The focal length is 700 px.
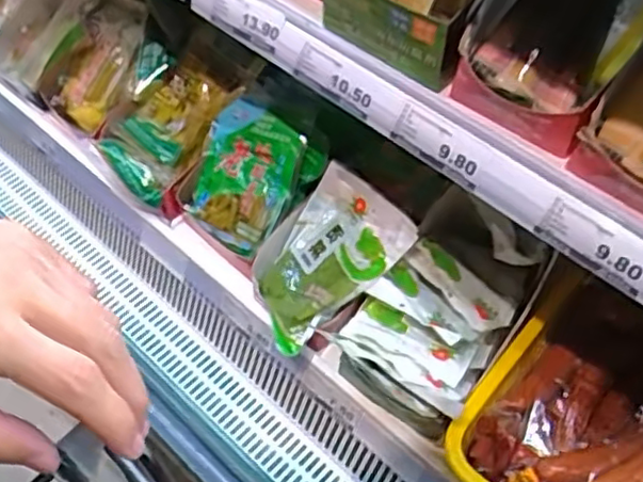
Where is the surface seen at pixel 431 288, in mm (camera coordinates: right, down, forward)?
(116, 50, 736)

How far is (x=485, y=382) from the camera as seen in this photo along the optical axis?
69.7 cm

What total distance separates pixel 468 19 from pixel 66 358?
407 millimetres

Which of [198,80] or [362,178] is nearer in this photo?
[362,178]

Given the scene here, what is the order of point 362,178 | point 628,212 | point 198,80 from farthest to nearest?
point 198,80, point 362,178, point 628,212

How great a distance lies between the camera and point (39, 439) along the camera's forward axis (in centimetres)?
29.2

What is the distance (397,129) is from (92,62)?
564mm

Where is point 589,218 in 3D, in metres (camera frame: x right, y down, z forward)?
(0.197, -0.017, 0.516)

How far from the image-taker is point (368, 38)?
594 mm

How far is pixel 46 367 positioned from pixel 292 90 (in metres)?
0.600

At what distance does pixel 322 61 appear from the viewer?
2.034ft

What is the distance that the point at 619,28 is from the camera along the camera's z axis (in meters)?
0.508

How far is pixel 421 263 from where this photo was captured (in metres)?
0.742

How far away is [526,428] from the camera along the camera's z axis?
0.736 metres

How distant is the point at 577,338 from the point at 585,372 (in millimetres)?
40

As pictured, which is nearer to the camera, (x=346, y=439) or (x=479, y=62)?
(x=479, y=62)

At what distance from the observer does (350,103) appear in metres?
0.616

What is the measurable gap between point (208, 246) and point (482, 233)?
346 mm

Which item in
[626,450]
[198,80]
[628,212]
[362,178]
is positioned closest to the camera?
[628,212]

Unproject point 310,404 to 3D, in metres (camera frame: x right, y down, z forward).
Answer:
(-0.013, 0.194, 0.822)

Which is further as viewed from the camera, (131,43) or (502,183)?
(131,43)

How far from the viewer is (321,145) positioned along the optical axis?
2.627ft

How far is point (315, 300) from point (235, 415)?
20.6cm
